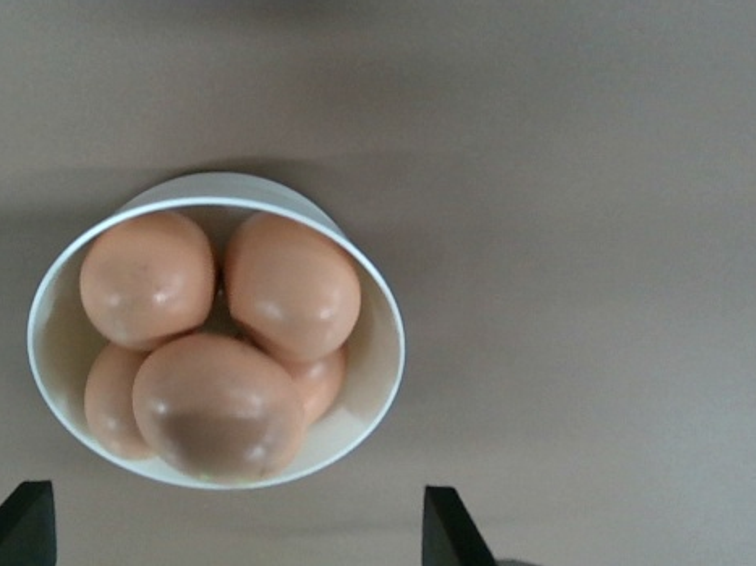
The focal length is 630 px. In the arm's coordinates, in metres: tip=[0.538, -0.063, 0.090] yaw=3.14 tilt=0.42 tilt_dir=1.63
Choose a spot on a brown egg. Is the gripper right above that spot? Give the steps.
Brown egg: pixel (219, 409)
Where the gripper would land: (245, 454)
Error right in the image ≈ -0.007 m
Error up in the image ≈ 0.014 m
Image right, in the arm's axes = (cos(yaw), sin(yaw)) = (cos(3.14), sin(3.14)) = (-1.000, 0.002)
Image up, in the arm's axes = (-sin(yaw), cos(yaw)) = (-0.002, -1.000)
Move = error right × image right + error up × image up = -0.007 × (-1.000, 0.002) + 0.014 × (-0.002, -1.000) = (0.007, -0.014) m
New position = tip + move = (0.538, -0.063) + (0.007, -0.014) = (0.545, -0.077) m
Distance to move = √(0.007² + (-0.014)²) = 0.016 m
Lined up (within 0.02 m)? 0.016 < 0.02, so yes
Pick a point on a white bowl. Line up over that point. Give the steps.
White bowl: pixel (219, 199)
Where the gripper would land: (245, 454)
Error right in the image ≈ -0.005 m
Error up in the image ≈ 0.064 m
Image right, in the arm's axes = (cos(yaw), sin(yaw)) = (cos(3.14), sin(3.14)) = (-1.000, 0.002)
Image up, in the arm's axes = (-sin(yaw), cos(yaw)) = (-0.002, -1.000)
Move = error right × image right + error up × image up = -0.005 × (-1.000, 0.002) + 0.064 × (-0.002, -1.000) = (0.005, -0.064) m
New position = tip + move = (0.538, -0.063) + (0.005, -0.064) = (0.543, -0.127) m
Distance to move = √(0.005² + (-0.064)²) = 0.064 m
Lined up already (within 0.02 m)? 0.064 ≥ 0.02, so no
